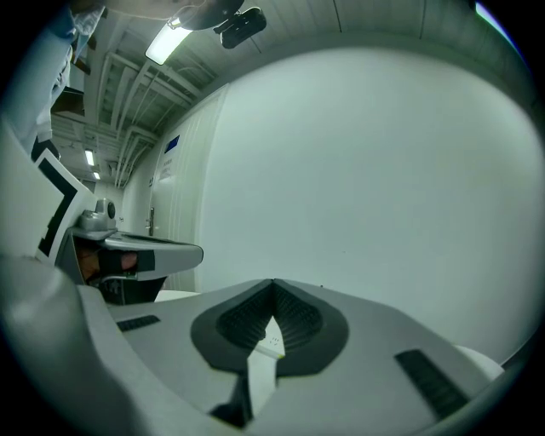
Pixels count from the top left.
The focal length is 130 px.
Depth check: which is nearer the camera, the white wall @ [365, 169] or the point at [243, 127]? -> white wall @ [365, 169]
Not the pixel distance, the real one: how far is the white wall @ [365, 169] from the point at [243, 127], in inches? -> 19.8
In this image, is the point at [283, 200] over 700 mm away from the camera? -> no
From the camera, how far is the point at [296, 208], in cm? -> 38.4
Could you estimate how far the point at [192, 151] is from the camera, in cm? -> 67.1
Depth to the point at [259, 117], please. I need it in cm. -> 45.7
